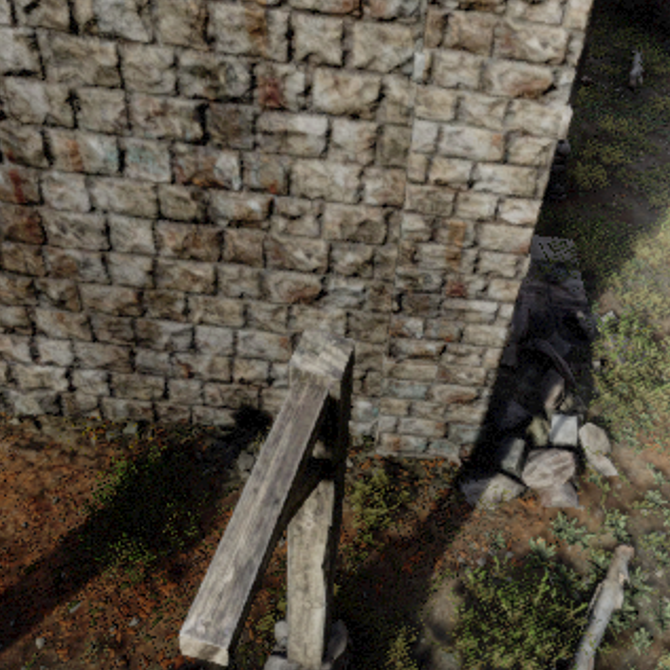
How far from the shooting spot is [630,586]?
7.52m

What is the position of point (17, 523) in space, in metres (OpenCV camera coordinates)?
(-3.36, 1.94, 8.64)

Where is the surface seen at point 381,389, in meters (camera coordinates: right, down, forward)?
(0.58, 0.60, 8.16)

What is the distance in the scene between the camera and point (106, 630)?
7.79m

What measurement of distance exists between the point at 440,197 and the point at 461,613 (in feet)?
14.6

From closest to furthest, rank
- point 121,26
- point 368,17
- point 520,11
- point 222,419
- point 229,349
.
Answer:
point 520,11 → point 368,17 → point 121,26 → point 229,349 → point 222,419

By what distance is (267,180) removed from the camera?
21.8 ft

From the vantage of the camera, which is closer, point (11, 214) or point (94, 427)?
point (11, 214)

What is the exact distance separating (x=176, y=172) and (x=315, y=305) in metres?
2.08

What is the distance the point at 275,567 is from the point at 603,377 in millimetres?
5116

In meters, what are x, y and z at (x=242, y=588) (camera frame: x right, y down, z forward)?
(-0.33, 0.97, 3.01)

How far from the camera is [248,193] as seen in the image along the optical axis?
6791 millimetres

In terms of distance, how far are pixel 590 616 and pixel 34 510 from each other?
6.18 metres

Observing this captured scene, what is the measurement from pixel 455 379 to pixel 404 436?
1206mm

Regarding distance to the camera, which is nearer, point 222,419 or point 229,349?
point 229,349

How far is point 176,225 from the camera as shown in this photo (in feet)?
23.6

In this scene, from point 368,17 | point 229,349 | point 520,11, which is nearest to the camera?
point 520,11

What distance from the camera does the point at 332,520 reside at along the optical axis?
4.67 m

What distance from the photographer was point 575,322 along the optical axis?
1013 cm

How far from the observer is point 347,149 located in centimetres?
626

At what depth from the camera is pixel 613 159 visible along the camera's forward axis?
46.8 ft

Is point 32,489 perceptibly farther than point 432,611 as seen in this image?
Yes

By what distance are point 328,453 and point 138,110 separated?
3.92 m
